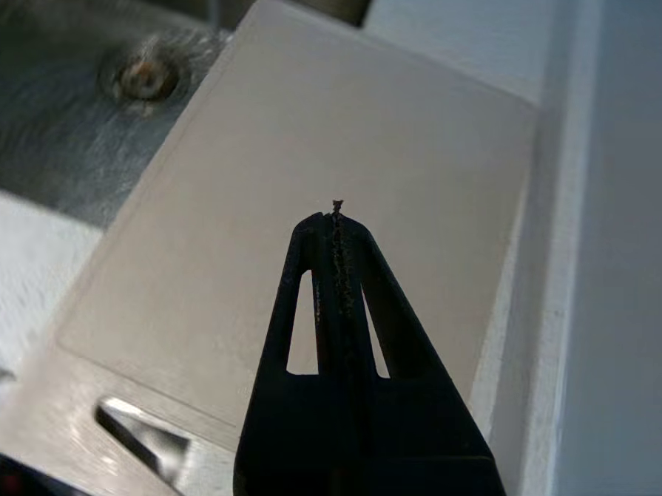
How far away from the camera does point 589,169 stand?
30.5 centimetres

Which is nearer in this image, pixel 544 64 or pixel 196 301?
pixel 196 301

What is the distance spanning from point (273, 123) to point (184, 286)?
135 millimetres

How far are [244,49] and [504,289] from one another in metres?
0.25

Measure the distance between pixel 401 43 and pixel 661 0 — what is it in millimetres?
192

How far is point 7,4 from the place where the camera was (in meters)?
0.59

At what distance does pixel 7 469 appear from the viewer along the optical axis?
0.751 ft

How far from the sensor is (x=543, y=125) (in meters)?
0.36

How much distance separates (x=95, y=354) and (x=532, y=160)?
32.2 cm

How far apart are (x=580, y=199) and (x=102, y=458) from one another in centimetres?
30.3

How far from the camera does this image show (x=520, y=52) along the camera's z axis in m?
0.41

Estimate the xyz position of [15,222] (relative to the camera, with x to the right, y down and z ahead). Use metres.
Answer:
(-0.191, -0.015, 0.271)

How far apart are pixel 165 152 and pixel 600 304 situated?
0.28 m

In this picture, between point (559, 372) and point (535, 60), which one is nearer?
point (559, 372)

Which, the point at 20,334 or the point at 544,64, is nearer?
the point at 20,334

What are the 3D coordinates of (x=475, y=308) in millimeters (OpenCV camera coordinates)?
(88, 38, 306)

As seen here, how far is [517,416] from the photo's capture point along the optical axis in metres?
0.26

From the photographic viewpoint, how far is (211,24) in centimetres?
62.3

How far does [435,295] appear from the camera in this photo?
30.4 cm

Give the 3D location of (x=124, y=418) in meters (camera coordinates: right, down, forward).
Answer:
(-0.110, 0.091, 0.243)

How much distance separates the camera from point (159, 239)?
0.29m
